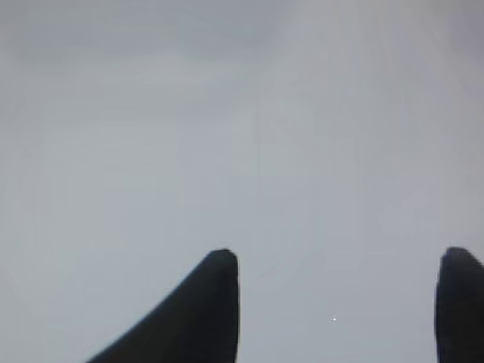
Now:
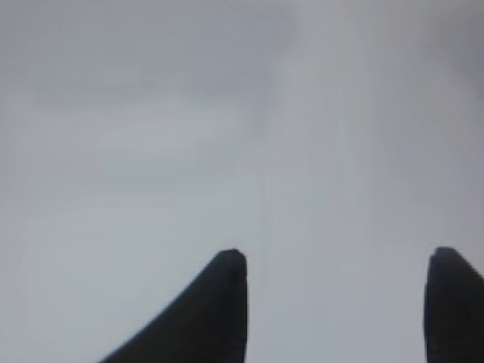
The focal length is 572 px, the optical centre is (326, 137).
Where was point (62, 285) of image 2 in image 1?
[54, 199]
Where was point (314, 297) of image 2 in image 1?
[310, 213]
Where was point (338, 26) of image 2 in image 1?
out of view
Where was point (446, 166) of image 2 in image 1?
[447, 81]
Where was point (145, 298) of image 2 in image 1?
[139, 213]
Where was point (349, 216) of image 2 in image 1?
[346, 132]
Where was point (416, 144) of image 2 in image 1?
[418, 58]
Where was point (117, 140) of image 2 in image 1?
[104, 50]
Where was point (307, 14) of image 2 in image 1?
out of view
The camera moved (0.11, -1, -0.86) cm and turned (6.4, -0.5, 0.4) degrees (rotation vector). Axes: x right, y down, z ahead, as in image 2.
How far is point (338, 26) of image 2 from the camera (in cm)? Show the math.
Match in image 1: out of view, so can't triangulate
Estimated depth: about 25.8 cm
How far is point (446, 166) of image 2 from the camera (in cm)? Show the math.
Match in image 1: (447, 81)
Lens distortion: small
Corrected for the turn = (447, 81) rotated by (-6.4, 0.5, -0.4) degrees = (451, 144)
Shift in y = 144 - 166 = -22 px
Pixels from centre = 144 - 137 = 7 px
Depth = (focal length * move down - pixels from centre * move ahead) / shift = (572 * (-1) - 7 * (-0.86)) / (-22) = (-572 - (-6.02)) / (-22) = -565.98 / (-22) = 25.7 cm
